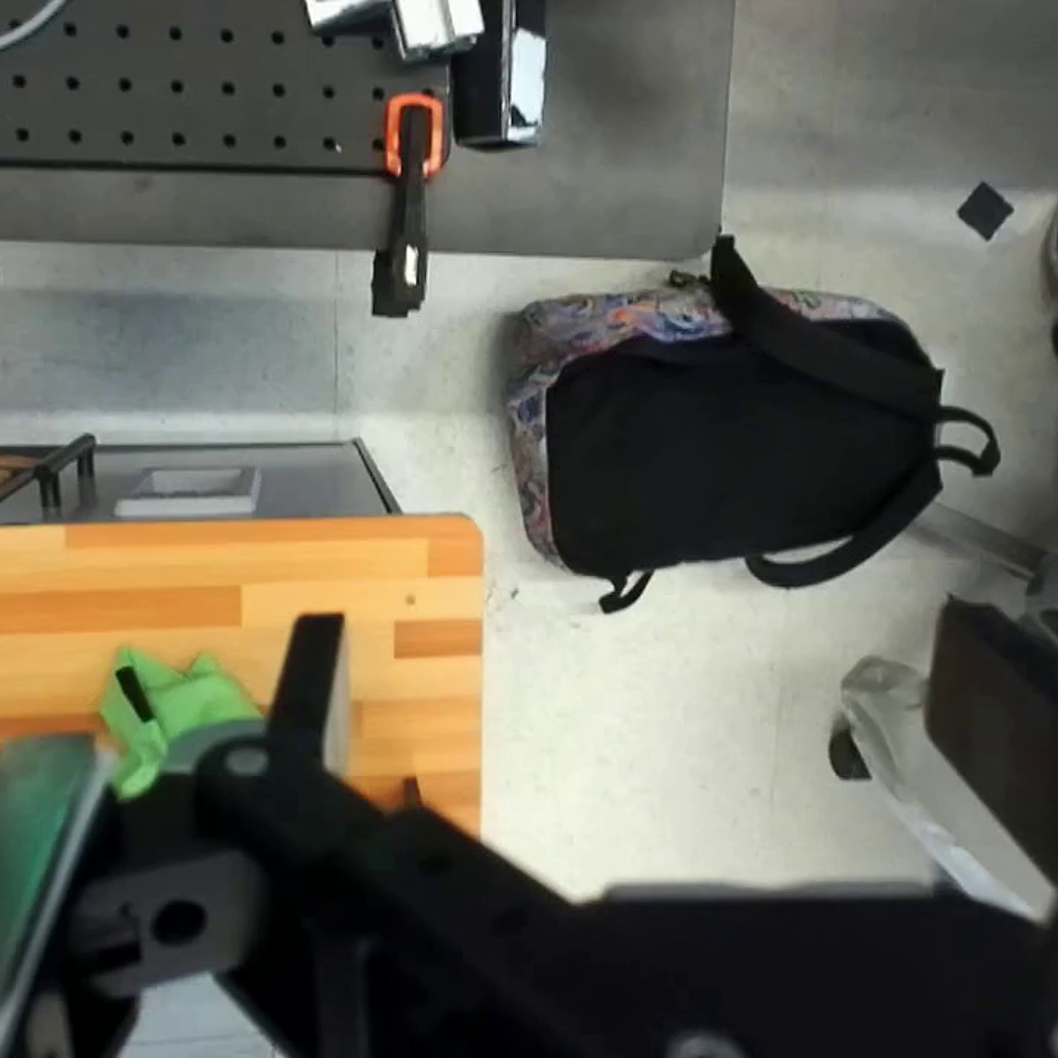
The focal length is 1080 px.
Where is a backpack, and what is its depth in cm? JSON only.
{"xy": [728, 413], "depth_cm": 112.7}
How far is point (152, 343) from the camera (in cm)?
125.1
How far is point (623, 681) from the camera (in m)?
1.400
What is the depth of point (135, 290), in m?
1.239
